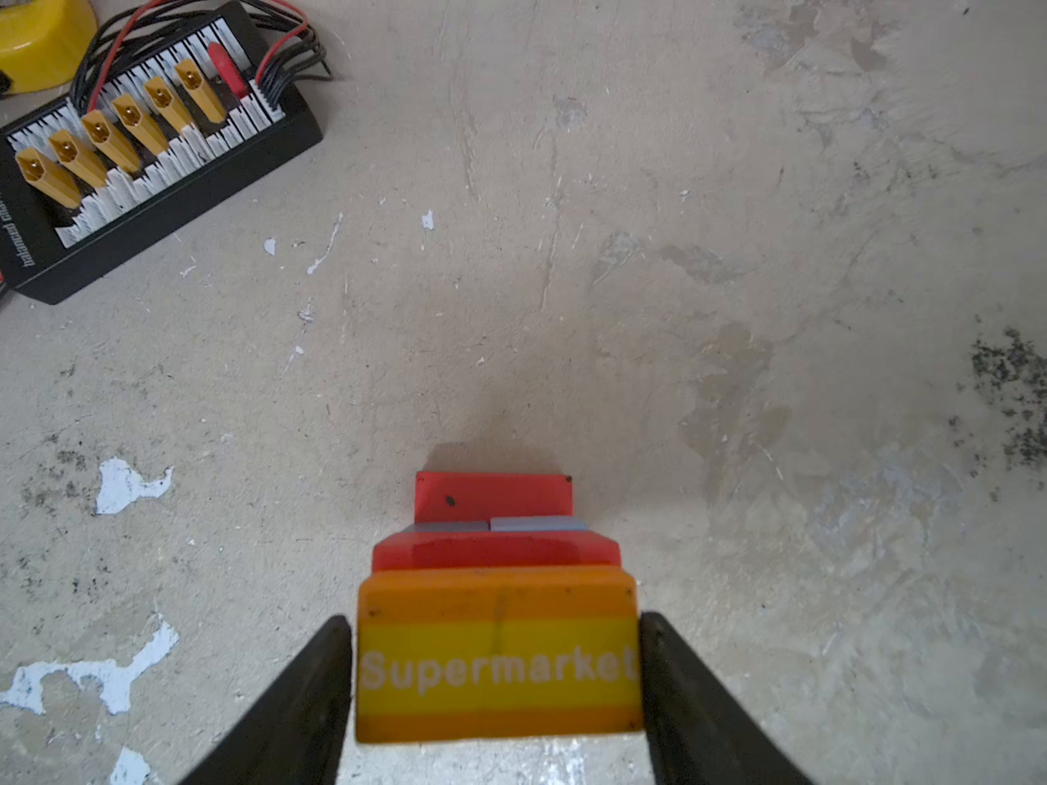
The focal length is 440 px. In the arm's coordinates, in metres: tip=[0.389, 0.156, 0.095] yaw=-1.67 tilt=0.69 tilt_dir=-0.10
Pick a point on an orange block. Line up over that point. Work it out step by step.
Orange block: at (498, 591)
Going straight down, the gripper lands at: (487, 641)
Gap right in the picture ≈ 0.002 m
Gap up in the picture ≈ 0.011 m
Picture right, in the arm's axes = (cos(yaw), sin(yaw)) = (cos(-1.67), sin(-1.67)) = (-0.099, -0.995)
Picture up, in the arm's axes = (-sin(yaw), cos(yaw)) = (0.995, -0.099)
Move = gap right × picture right + gap up × picture up = 0.002 × (-0.099, -0.995) + 0.011 × (0.995, -0.099) = (0.011, -0.003) m
Target = tip + move = (0.389, 0.156) + (0.011, -0.003) = (0.400, 0.153) m
Length of the move = √(0.011² + (-0.003)²) = 0.011 m
Lined up before moving (within 0.02 m)? 0.011 < 0.02, so yes
